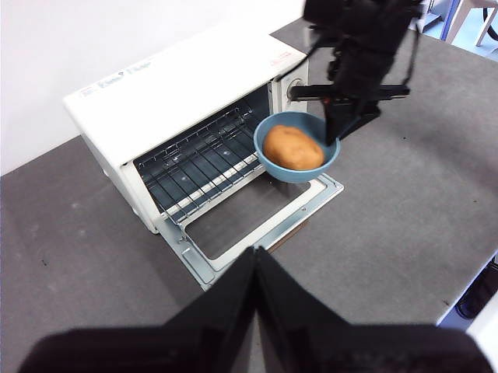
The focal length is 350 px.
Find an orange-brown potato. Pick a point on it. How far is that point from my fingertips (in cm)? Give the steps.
Where the fingertips would meet: at (257, 271), depth ~ 12.3 cm
Orange-brown potato: at (289, 148), depth ~ 52.5 cm
Forward = object depth - fingertip depth = 52.5 - 12.3 = 40.2 cm
Right of the fingertips ~ 5.1 cm
Down from the fingertips ~ -8.8 cm
Total distance = sqrt(forward**2 + right**2 + down**2) = sqrt(40.2**2 + 5.1**2 + (-8.8)**2) = 41.5 cm
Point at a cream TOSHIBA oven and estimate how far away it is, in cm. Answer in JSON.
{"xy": [166, 124], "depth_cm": 50.4}
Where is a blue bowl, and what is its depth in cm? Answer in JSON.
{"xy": [312, 124], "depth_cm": 55.9}
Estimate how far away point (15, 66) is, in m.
0.651
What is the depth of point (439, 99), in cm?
78.9
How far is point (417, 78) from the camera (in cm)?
83.9
